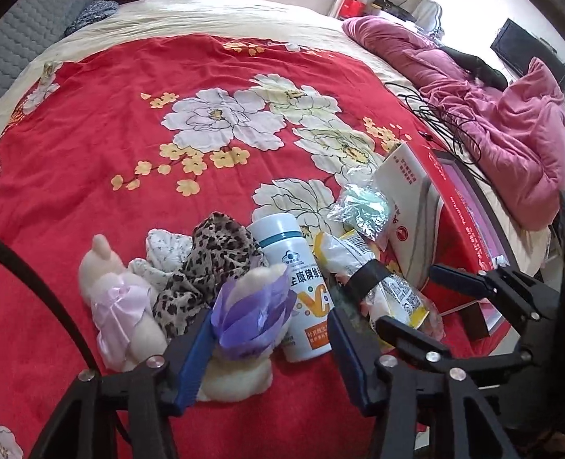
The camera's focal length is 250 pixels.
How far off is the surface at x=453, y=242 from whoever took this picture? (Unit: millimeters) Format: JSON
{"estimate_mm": 194}
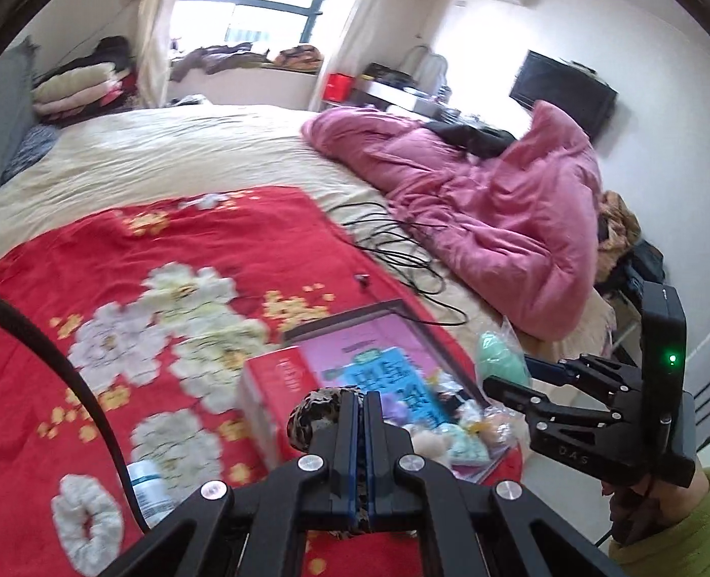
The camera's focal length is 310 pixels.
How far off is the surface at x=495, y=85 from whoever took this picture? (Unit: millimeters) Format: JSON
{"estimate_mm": 2070}
